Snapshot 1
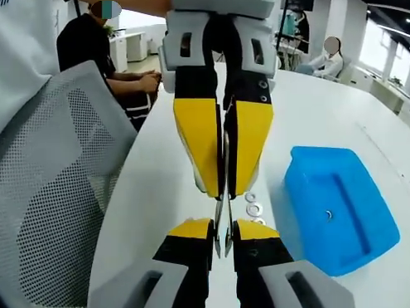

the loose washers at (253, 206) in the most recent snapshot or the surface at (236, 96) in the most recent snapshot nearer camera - The surface at (236, 96) in the most recent snapshot.
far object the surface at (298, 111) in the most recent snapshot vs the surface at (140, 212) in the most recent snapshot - The surface at (298, 111) in the most recent snapshot.
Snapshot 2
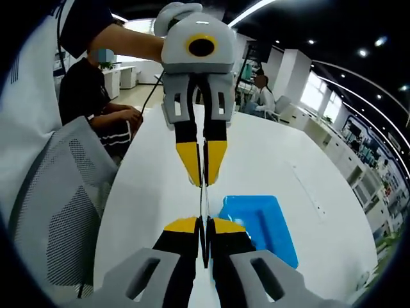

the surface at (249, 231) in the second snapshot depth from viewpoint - 9.4 in.
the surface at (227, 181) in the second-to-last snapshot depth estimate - 3.4 in.
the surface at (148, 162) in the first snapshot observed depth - 10.0 in.
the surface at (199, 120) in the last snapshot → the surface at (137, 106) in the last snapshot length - 90.7 in.
